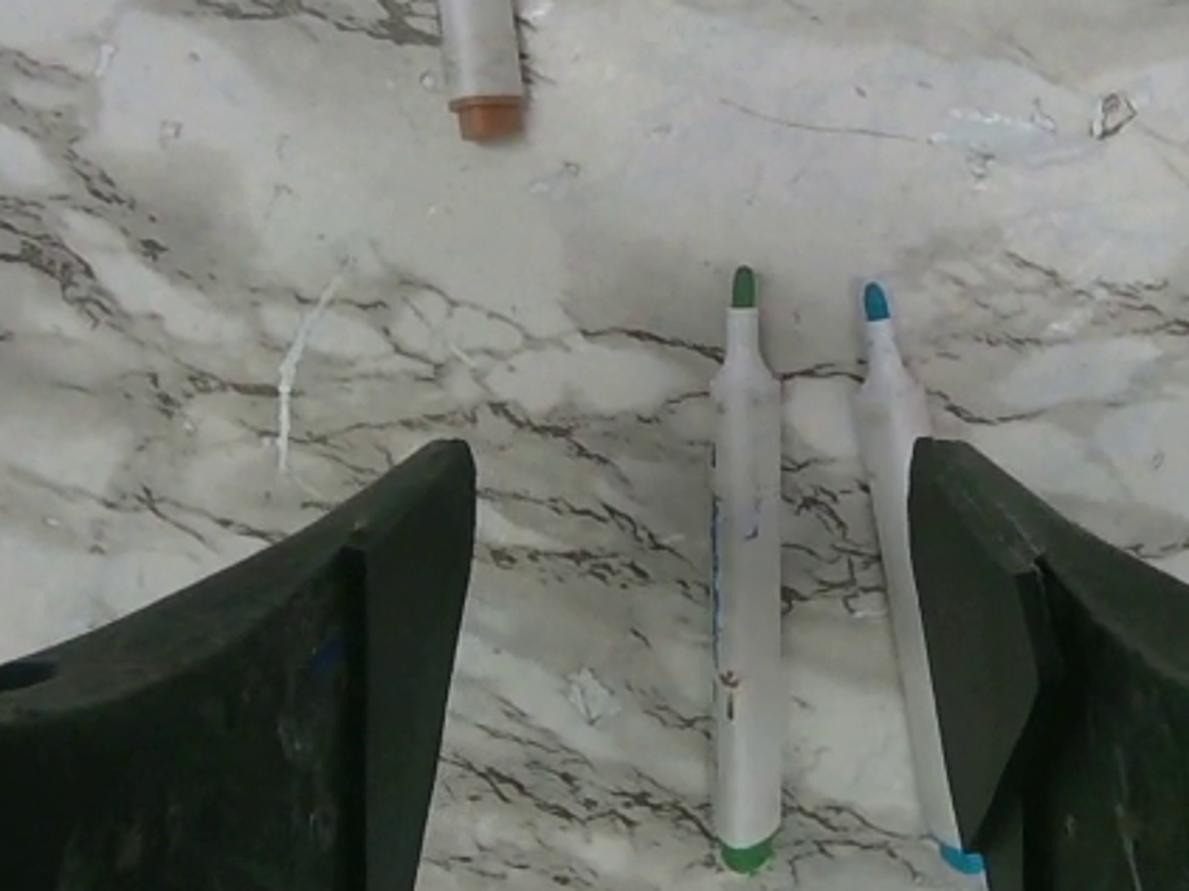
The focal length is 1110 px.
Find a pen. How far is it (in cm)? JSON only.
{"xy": [748, 396], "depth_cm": 20.0}
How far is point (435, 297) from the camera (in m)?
0.203
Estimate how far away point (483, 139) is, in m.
0.194
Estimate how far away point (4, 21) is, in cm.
19.7
